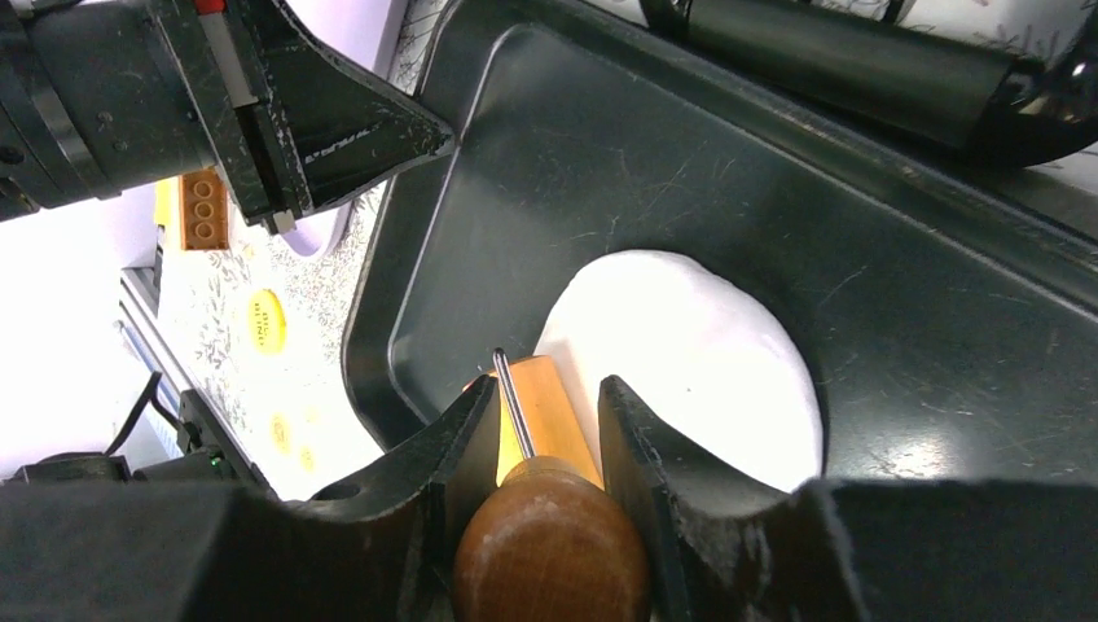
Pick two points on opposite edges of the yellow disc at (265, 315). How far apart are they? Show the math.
Real span ≈ 4.9 cm
Edges: (261, 290), (273, 354)
Span in the image = sqrt((273 - 261)^2 + (354 - 290)^2) = 65 px
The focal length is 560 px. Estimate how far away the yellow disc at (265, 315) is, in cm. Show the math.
Distance from the camera = focal length * real span / span in the image = 560 * 4.9 / 65 = 42.2 cm
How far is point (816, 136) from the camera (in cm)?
15.7
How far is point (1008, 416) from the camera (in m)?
0.153
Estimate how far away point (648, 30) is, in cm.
18.3
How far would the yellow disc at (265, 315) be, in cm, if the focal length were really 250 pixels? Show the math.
Distance from the camera = focal length * real span / span in the image = 250 * 4.9 / 65 = 18.8 cm
